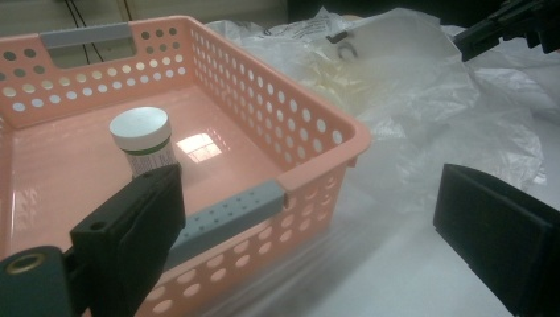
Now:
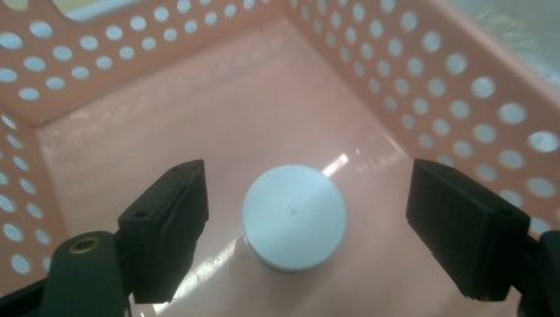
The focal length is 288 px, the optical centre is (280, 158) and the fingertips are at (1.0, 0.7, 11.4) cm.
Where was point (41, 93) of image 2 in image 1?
[26, 107]
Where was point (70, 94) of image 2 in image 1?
[44, 112]
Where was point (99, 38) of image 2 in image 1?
[71, 80]
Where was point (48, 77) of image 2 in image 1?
[33, 98]
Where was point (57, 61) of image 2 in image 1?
[42, 89]
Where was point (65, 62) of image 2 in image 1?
[47, 91]
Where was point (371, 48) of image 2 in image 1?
[237, 93]
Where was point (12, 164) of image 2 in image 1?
out of view
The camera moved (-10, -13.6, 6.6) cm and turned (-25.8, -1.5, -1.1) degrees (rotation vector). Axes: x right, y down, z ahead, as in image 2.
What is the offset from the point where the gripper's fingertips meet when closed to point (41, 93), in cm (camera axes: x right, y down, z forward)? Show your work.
In image 1: (26, 107)
Lens distortion: small
With the camera's turn undone = (26, 107) rotated by (25.8, 1.5, 1.1) degrees = (-11, -53)
Shift in y = -53 − 93 = -146 px
Pixels from centre = -53 − 158 = -211 px
Depth = (focal length × move down − pixels from centre × move ahead) ÷ shift = (288 × (-13.6) − (-211) × 6.6) ÷ (-146) = (-3916.8 − (-1392.6)) ÷ (-146) = -2524.2 ÷ (-146) = 17.3 cm
Right of the camera ≈ -14.5 cm
Down from the camera ≈ -4.0 cm
Offset = (right, down, depth) − fingertips = (-14.5, -4.0, 17.3) − (1.0, 0.7, 11.4) = (-15.5, -4.7, 5.9) cm
If I closed now, would that point be between the fingertips? no
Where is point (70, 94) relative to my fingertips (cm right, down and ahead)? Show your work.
In image 1: (44, 112)
Lens distortion: small
With the camera's turn undone = (44, 112) rotated by (25.8, 1.5, 1.1) degrees = (12, -45)
Shift in y = -45 − 94 = -139 px
Pixels from centre = -45 − 158 = -203 px
Depth = (focal length × move down − pixels from centre × move ahead) ÷ shift = (288 × (-13.6) − (-203) × 6.6) ÷ (-139) = (-3916.8 − (-1339.8)) ÷ (-139) = -2577 ÷ (-139) = 18.5 cm
Right of the camera ≈ -13.6 cm
Down from the camera ≈ -4.2 cm
Offset = (right, down, depth) − fingertips = (-13.6, -4.2, 18.5) − (1.0, 0.7, 11.4) = (-14.6, -4.9, 7.1) cm
If I closed now, would that point be between the fingertips? no
